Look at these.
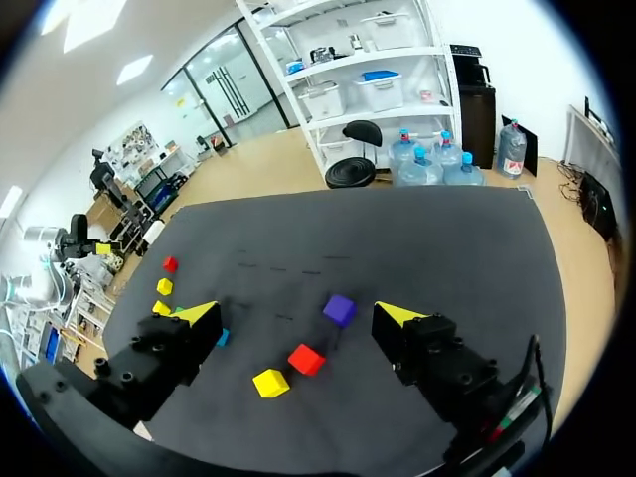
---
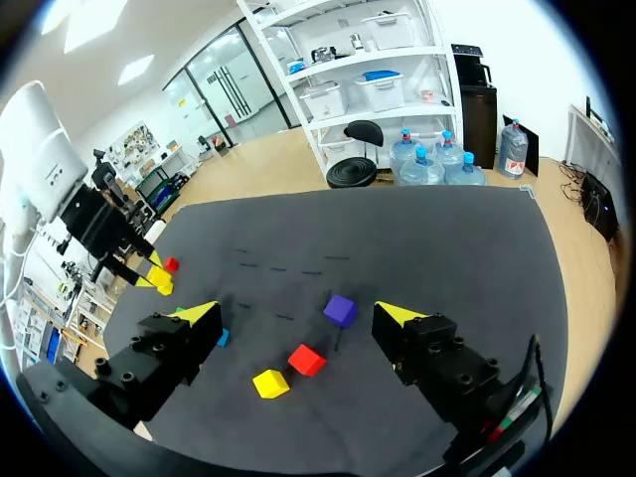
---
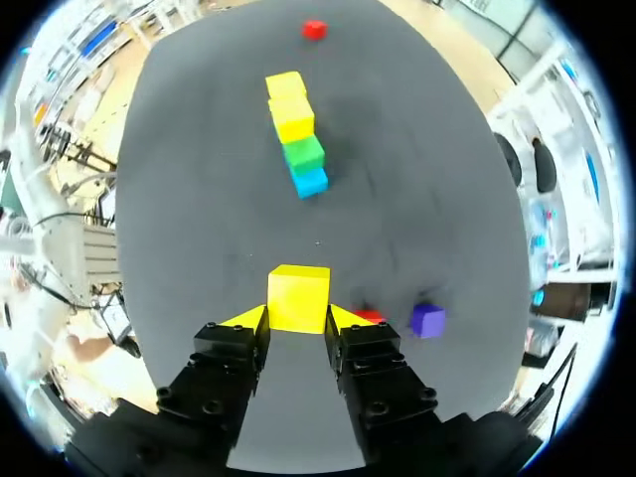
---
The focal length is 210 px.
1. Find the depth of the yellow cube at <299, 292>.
9.7 centimeters
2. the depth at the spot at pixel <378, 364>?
6.1 centimeters
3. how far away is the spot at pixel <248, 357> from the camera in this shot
6.4 centimeters
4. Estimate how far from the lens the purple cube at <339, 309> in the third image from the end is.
24.8 centimeters
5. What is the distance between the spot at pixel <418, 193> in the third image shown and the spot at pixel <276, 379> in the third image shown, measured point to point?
28.8 centimeters
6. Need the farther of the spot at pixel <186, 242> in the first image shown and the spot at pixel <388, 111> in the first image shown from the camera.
The spot at pixel <388, 111> in the first image shown
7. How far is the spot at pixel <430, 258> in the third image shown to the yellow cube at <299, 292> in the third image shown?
19.9 centimeters
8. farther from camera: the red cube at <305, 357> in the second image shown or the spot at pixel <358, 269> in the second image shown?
The spot at pixel <358, 269> in the second image shown
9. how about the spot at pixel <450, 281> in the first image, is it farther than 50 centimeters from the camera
No
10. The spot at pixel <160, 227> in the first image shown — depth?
218.7 centimeters
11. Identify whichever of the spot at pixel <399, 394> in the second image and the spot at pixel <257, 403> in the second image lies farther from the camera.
The spot at pixel <257, 403> in the second image
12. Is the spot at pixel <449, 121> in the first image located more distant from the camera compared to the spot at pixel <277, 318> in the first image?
Yes
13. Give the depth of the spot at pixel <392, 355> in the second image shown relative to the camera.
7.6 centimeters
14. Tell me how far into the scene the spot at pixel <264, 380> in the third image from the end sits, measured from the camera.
21.2 centimeters
